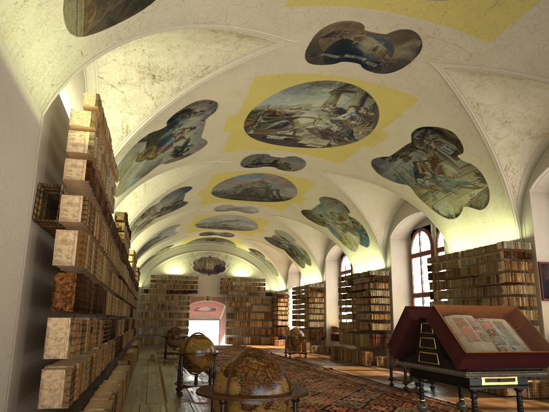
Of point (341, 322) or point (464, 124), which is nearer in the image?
point (464, 124)

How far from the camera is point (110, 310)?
422 inches

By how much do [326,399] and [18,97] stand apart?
347 inches

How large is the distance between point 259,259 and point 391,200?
62.3 ft

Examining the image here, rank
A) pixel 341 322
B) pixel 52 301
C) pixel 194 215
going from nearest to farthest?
1. pixel 52 301
2. pixel 341 322
3. pixel 194 215

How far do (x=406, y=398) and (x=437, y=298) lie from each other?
4864 millimetres

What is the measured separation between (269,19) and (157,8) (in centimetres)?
258

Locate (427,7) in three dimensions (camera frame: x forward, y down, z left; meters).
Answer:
(8.85, -3.88, -2.84)

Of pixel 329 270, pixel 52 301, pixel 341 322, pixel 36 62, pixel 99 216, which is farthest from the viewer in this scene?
pixel 329 270

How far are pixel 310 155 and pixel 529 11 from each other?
8981mm

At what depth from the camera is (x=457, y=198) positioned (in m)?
14.6

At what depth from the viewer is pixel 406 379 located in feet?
41.1

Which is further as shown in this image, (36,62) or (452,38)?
(452,38)

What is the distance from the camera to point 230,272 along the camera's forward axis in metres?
36.2

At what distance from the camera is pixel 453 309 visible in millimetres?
5991

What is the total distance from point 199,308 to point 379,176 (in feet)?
77.3

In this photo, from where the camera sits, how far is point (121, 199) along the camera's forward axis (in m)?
13.7

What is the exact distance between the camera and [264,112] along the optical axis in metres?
13.2

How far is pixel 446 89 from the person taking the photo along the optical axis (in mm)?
11202

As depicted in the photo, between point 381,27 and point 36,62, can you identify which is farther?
point 381,27

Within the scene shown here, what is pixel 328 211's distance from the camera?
21595mm

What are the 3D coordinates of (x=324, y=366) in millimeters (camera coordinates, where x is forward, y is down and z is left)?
(18897, 5984, -1993)

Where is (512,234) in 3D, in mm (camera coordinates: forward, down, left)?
(13218, 533, -6612)
